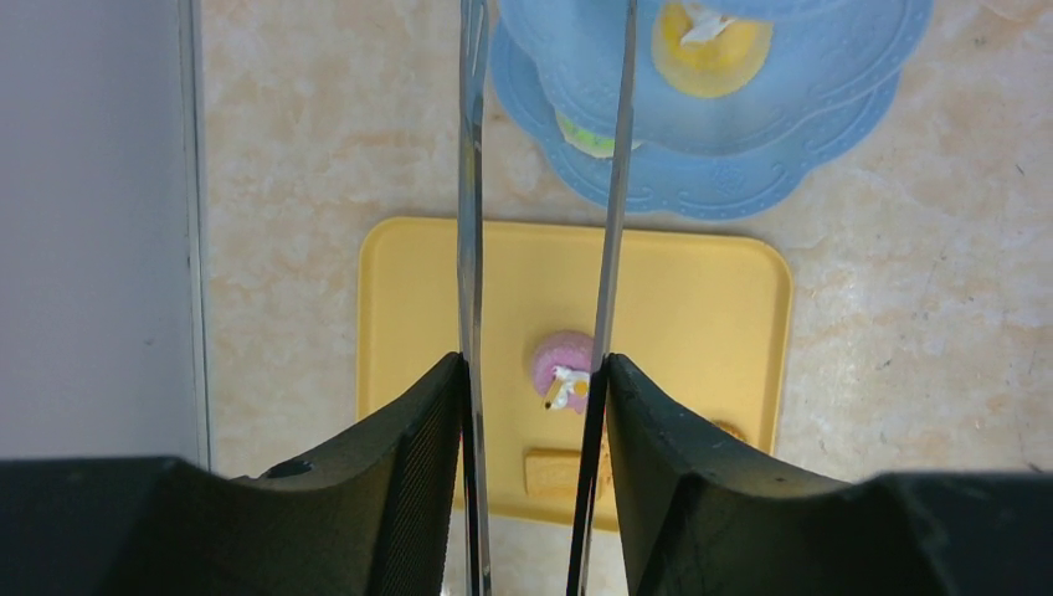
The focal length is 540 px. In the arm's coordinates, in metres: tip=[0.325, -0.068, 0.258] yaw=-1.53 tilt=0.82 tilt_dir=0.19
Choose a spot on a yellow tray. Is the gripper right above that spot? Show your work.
Yellow tray: at (703, 284)
Spot straight below the gripper: (588, 305)
Offset right in the picture ~ 0.080 m
Offset up in the picture ~ 0.015 m
Picture right, in the arm's axes = (cos(yaw), sin(yaw)) = (cos(-1.53), sin(-1.53)) = (0.041, -0.999)
Picture up, in the arm's axes = (-sin(yaw), cos(yaw)) = (0.999, 0.041)
Move = offset right * picture right + offset up * picture up = 0.080 * (0.041, -0.999) + 0.015 * (0.999, 0.041) = (0.018, -0.079) m
Target = tip + move = (0.325, -0.068) + (0.018, -0.079) = (0.343, -0.147) m
Distance to move = sqrt(0.018**2 + (-0.079)**2) = 0.081 m
Lined up (within 0.02 m)? 0.081 >= 0.02, so no
